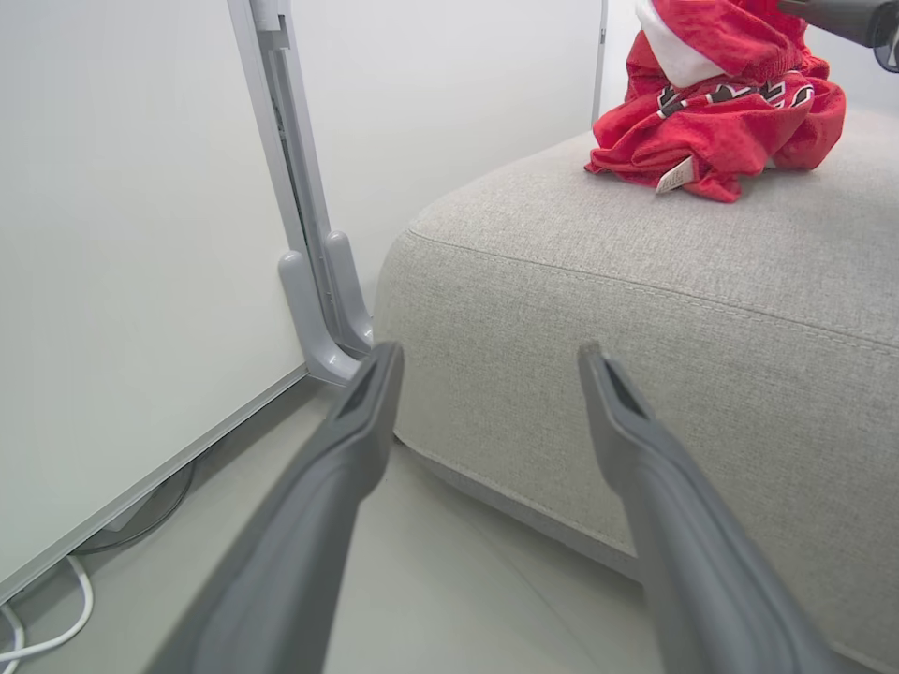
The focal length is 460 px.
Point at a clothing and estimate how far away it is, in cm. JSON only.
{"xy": [749, 120], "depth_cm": 32.2}
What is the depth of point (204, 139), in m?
0.46
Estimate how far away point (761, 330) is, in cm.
26.1
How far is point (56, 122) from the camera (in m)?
0.35
